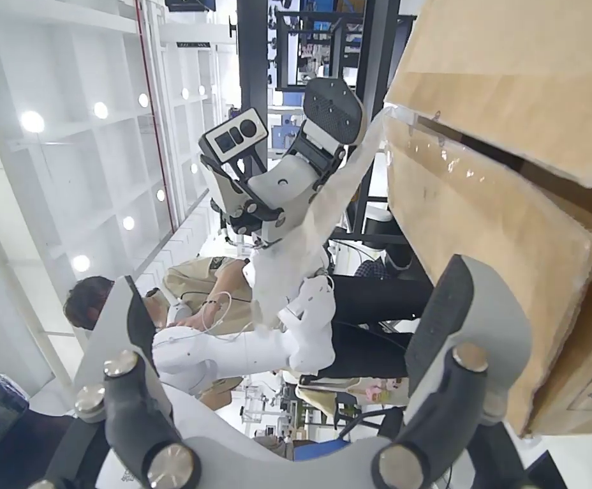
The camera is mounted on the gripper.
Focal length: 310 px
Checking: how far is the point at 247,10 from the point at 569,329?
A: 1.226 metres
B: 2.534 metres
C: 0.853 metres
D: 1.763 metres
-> C
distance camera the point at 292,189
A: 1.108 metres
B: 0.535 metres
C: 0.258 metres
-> C
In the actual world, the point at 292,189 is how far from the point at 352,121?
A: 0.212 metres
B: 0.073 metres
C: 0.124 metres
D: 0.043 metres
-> B
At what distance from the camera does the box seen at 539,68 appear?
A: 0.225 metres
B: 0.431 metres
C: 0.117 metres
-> C
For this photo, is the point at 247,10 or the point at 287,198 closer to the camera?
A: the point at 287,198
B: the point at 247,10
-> A
